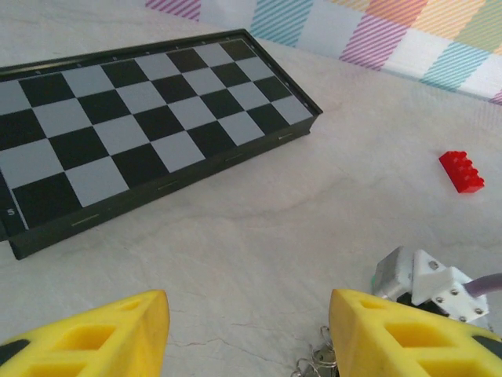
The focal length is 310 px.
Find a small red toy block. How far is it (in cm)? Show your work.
Position in the image: (464, 177)
Opposite edges: (449, 152), (474, 191)
Apparent size = √((474 - 449)² + (191 - 152)²) = 46 px
True size ≈ 6.7 cm
Depth = focal length × true size / apparent size = 310 × 6.7 / 46 = 45.2 cm
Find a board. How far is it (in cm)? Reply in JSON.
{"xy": [107, 131], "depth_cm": 29.6}
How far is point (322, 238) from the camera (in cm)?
34.4
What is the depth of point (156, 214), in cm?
30.8
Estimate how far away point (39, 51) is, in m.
0.380
